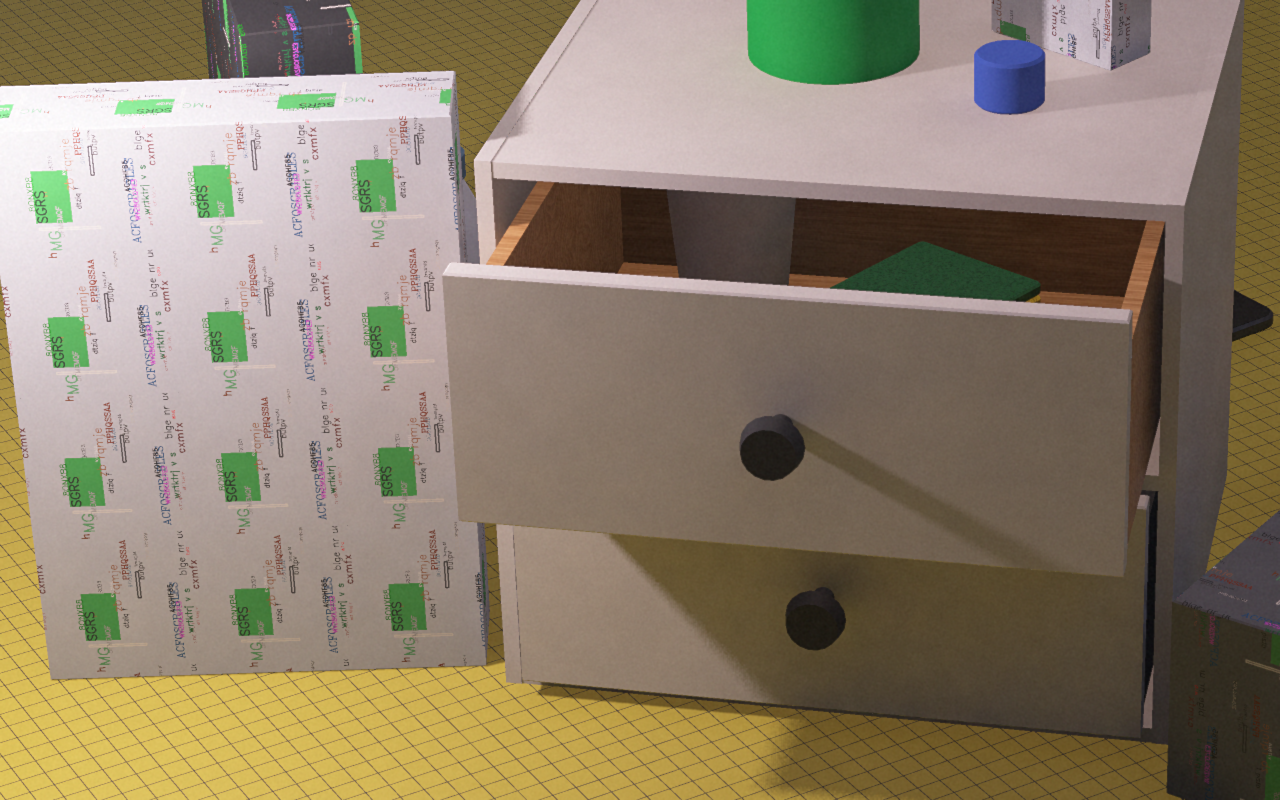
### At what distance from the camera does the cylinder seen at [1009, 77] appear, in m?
~1.74 m

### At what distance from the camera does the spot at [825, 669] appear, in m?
~1.79 m

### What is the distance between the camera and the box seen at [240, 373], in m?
~1.79 m

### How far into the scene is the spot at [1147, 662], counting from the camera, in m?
~1.79 m

